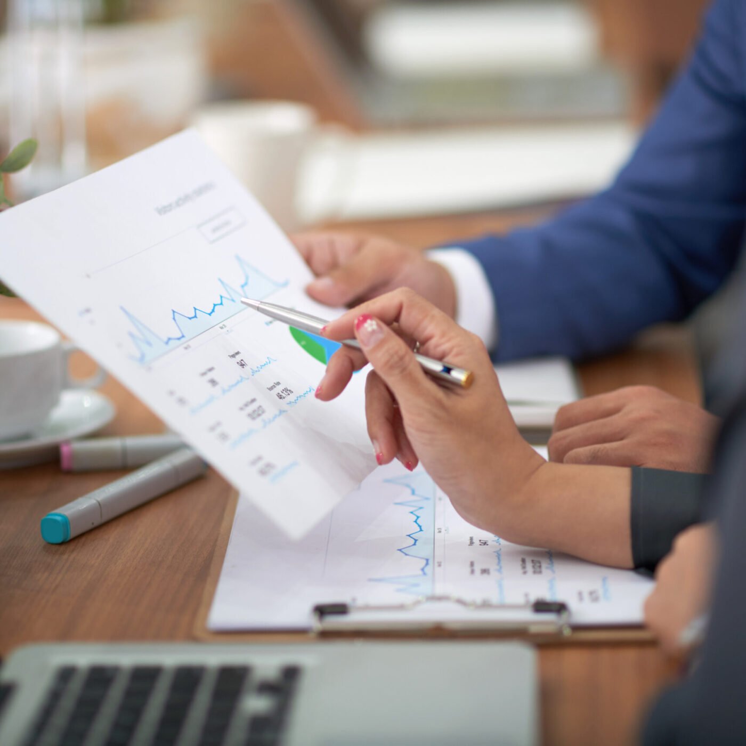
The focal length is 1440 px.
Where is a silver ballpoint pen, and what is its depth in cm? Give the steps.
Position in the image: (319, 324)
Endpoints: (241, 300), (471, 380)
Span in pixels = √((471 - 241)² + (380 - 300)²) = 244 px
Physical span ≈ 12.8 cm
Depth = focal length · physical span / span in pixels = 1440 · 12.8 / 244 = 75.5 cm
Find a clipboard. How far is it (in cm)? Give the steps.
Position in the image: (410, 624)
Endpoints: (204, 598), (652, 639)
Span in pixels = √((652 - 204)² + (639 - 598)²) = 450 px
Physical span ≈ 21.1 cm
Depth = focal length · physical span / span in pixels = 1440 · 21.1 / 450 = 67.5 cm
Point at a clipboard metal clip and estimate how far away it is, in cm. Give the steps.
Position in the image: (471, 620)
Endpoints: (313, 615), (568, 615)
Span in pixels = 568 - 313 = 255 px
Physical span ≈ 12.0 cm
Depth = focal length · physical span / span in pixels = 1440 · 12.0 / 255 = 67.8 cm
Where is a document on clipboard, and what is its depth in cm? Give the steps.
Position in the image: (410, 572)
Endpoints: (225, 559), (649, 586)
Span in pixels = √((649 - 225)² + (586 - 559)²) = 425 px
Physical span ≈ 21.1 cm
Depth = focal length · physical span / span in pixels = 1440 · 21.1 / 425 = 71.5 cm
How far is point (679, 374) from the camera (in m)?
1.04
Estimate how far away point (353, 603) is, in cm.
69.2
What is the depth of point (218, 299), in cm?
77.8
